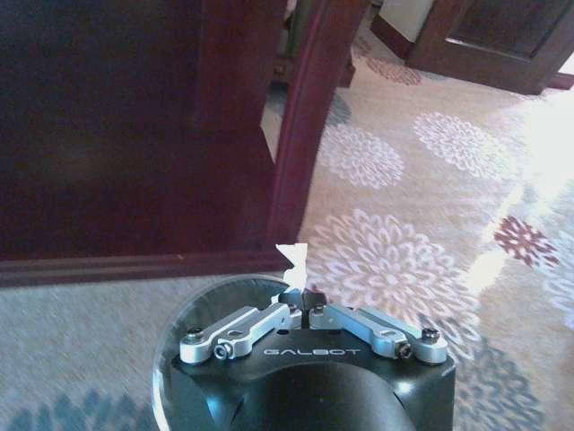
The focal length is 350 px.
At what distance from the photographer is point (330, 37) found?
1.638ft

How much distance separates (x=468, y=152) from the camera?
135.2 cm

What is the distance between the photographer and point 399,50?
1.90m

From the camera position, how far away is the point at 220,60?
0.85 metres

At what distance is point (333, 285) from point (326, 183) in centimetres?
34.7

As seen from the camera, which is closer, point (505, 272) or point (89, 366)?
point (89, 366)

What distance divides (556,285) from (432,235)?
362 mm

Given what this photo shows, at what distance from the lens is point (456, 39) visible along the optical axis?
177.4 centimetres

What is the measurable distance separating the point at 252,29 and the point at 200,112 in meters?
0.25

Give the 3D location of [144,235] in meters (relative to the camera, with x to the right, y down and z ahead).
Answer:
(-0.286, 0.038, 0.724)

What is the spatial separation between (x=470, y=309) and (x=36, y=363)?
914 mm

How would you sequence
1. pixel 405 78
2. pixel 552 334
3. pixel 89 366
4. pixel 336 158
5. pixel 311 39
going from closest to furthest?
1. pixel 311 39
2. pixel 89 366
3. pixel 552 334
4. pixel 336 158
5. pixel 405 78

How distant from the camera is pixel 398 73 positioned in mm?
1750

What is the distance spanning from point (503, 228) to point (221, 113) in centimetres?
91.9

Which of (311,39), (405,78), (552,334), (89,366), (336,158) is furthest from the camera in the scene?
(405,78)

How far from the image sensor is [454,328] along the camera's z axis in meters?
0.81

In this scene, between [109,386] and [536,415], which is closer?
[109,386]

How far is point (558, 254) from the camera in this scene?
1.05 metres

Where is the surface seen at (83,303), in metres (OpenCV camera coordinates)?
(-0.383, 0.165, 0.670)

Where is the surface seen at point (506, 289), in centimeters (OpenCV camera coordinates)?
(58.8, 19.1, 91.9)

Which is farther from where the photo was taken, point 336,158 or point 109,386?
point 336,158

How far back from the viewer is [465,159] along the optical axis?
4.297 feet

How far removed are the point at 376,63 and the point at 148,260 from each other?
5.150ft
